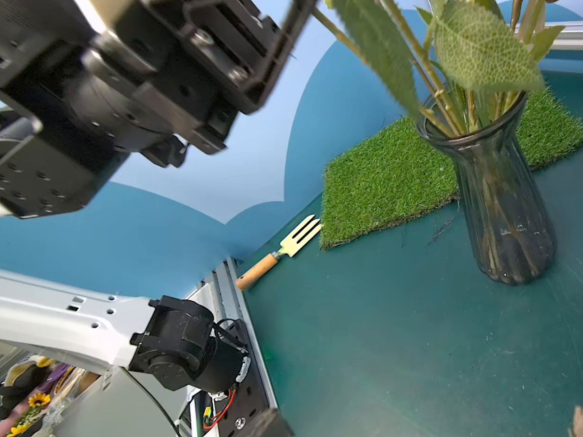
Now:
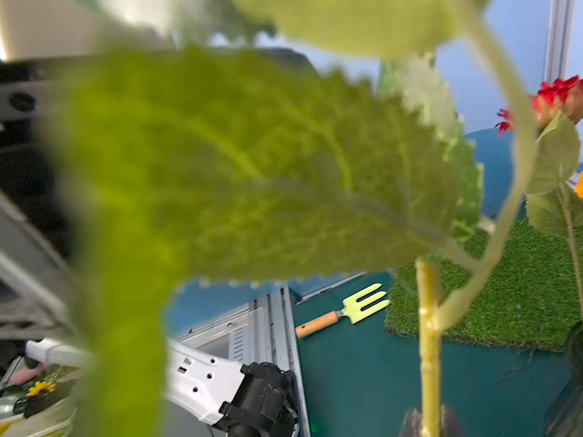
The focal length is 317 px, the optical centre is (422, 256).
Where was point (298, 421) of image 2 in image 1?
[249, 355]
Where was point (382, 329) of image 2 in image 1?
[319, 248]
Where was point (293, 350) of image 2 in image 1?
[241, 304]
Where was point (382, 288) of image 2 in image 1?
[314, 217]
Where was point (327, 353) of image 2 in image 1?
[271, 291]
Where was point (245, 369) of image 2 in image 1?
[154, 302]
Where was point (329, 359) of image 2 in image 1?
[274, 294]
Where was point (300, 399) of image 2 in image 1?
[251, 338]
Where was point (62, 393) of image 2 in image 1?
[35, 427]
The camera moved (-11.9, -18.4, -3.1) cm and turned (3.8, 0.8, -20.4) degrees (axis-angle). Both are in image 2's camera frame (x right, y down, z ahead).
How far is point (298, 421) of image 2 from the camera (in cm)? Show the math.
In image 1: (249, 355)
Lens distortion: small, but non-square pixels can throw off triangulation
Estimated depth ≈ 52.3 cm
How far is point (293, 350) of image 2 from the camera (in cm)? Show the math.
In image 1: (241, 304)
Lens distortion: small, but non-square pixels can throw off triangulation
Estimated depth ≈ 64.0 cm
